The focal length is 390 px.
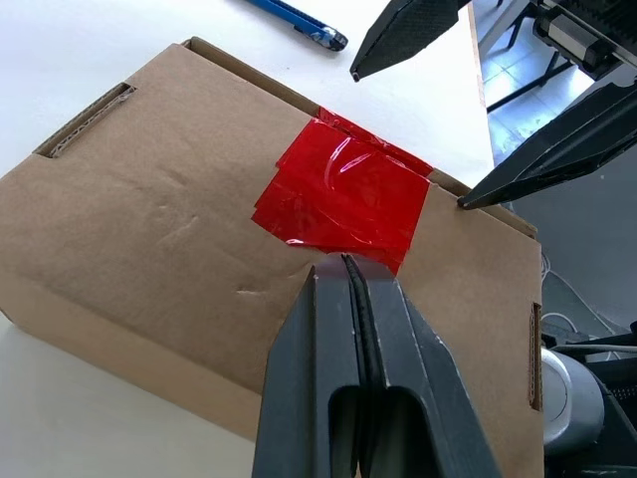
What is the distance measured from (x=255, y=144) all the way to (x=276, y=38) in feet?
0.72

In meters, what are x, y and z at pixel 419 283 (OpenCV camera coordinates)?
(0.030, 0.013, 0.115)

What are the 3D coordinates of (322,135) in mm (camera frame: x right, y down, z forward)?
(2, -36, 134)

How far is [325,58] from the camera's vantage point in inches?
12.13

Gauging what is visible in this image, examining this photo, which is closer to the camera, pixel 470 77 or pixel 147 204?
pixel 147 204

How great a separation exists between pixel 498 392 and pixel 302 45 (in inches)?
11.32

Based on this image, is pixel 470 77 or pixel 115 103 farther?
pixel 470 77

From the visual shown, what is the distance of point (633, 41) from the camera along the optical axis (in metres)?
0.12

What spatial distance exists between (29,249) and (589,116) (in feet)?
0.52

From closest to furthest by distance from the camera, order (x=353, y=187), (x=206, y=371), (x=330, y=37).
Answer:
(x=206, y=371) < (x=353, y=187) < (x=330, y=37)

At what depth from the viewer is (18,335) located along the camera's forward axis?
0.432 ft

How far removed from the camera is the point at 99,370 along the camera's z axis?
134 millimetres

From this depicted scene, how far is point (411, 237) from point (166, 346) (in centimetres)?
7.6

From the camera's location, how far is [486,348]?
112 mm

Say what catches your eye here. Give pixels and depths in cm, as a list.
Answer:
- blue cutter [305, 22]: 30.5 cm

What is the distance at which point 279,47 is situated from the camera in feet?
0.97

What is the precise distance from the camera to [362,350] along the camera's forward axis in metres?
0.06

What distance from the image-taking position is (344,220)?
117mm
